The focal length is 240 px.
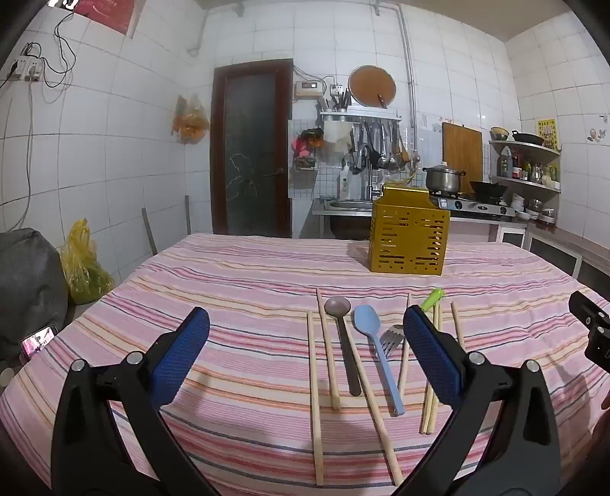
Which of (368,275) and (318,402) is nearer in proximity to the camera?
(318,402)

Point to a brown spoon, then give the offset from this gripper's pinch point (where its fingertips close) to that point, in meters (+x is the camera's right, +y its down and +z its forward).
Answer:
(343, 336), offset (0.044, 0.072, 0.124)

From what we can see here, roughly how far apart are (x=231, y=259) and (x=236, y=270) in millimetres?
58

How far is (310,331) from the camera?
26.4 cm

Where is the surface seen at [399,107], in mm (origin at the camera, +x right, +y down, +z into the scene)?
(721, -1036, 1481)

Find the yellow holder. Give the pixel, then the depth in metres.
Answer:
[409,244], 0.414 metres

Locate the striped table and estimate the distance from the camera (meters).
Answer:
(244, 275), 0.408 meters

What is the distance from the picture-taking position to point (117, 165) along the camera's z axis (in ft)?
3.138

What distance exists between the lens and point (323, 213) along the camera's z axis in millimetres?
1152

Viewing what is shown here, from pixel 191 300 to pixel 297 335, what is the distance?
0.555 ft

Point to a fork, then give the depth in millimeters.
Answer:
(392, 339), 236 millimeters

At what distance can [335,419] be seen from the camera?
0.148 m

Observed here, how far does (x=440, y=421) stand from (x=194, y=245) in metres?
0.590

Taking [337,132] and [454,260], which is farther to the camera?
[337,132]

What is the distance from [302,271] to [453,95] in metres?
2.048

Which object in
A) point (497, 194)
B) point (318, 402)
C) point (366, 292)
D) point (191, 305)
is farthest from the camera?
point (497, 194)

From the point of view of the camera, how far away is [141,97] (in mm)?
1006

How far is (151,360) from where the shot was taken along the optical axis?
60mm

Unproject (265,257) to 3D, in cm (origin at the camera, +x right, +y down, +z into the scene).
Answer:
(-8.4, 3.0, 49.2)

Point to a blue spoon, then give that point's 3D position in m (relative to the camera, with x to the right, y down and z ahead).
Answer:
[371, 336], at (0.077, 0.107, 0.248)

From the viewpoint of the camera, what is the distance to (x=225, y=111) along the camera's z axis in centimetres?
158.2

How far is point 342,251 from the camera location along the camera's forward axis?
53.7 cm
